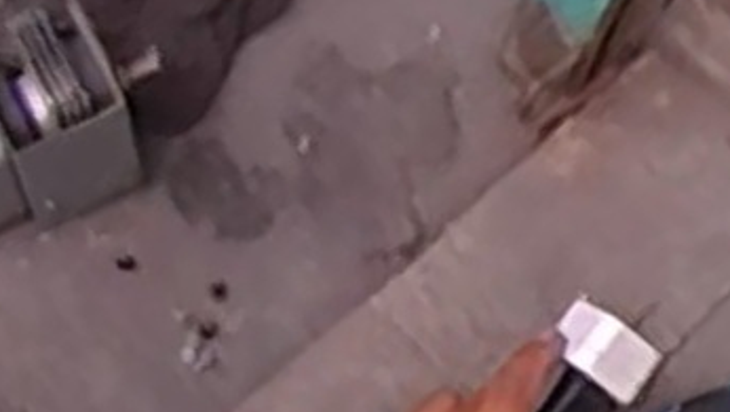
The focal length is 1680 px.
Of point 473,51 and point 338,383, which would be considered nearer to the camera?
point 338,383

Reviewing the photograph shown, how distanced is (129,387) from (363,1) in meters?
0.279

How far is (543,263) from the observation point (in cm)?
82.8

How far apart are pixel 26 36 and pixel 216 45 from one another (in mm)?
131

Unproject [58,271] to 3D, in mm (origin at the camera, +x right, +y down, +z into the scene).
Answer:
(-150, 32, 814)

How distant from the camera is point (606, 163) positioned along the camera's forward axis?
86.7cm

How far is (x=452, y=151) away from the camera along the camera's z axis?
0.901m

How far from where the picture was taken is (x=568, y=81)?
838 millimetres

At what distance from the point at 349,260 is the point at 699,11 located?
225 millimetres

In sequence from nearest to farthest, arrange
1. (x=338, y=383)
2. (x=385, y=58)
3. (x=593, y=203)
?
(x=338, y=383), (x=593, y=203), (x=385, y=58)

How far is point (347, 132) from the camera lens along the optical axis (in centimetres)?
90.3

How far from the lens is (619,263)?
0.837 metres

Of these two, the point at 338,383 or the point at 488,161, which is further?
the point at 488,161

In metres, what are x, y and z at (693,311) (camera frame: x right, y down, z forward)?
(0.158, 0.051, 0.830)

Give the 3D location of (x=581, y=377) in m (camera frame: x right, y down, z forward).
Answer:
(0.091, 0.072, 0.720)

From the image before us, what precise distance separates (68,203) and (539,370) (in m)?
0.249

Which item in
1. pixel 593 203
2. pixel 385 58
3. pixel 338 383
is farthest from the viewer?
pixel 385 58

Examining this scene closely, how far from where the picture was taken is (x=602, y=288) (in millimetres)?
826

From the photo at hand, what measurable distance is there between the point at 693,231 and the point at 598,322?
14.7cm

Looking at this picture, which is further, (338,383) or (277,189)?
(277,189)

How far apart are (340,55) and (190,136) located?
112 millimetres

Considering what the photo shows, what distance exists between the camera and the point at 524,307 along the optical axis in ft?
2.672

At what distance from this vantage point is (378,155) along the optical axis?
0.898 metres
